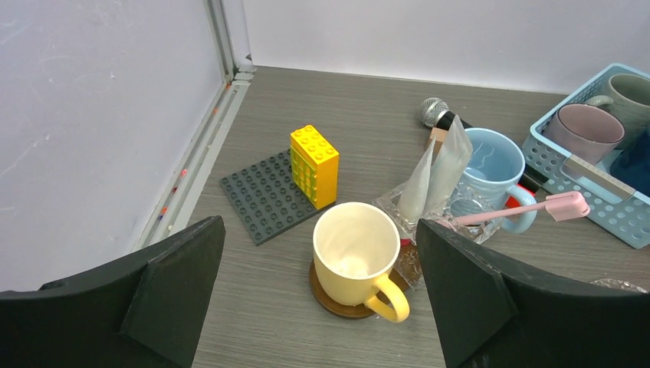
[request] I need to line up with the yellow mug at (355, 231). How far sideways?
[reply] The sideways correction needed to align the end effector with the yellow mug at (355, 231) is 3.7 centimeters to the right.
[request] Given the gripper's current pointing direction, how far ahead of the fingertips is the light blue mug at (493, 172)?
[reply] The light blue mug at (493, 172) lies ahead of the gripper tips, along the gripper axis, by 21.8 centimeters.
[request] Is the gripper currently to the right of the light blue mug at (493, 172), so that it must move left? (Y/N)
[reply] N.
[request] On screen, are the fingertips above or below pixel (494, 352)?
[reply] The fingertips appear above pixel (494, 352) in the image.
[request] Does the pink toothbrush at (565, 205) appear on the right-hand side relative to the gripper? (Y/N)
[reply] Y.
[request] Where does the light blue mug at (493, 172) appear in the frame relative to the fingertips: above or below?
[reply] In the frame, the light blue mug at (493, 172) is above the fingertips.
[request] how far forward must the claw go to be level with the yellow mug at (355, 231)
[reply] The approach-axis offset between the TCP and the yellow mug at (355, 231) is 11.1 centimeters.
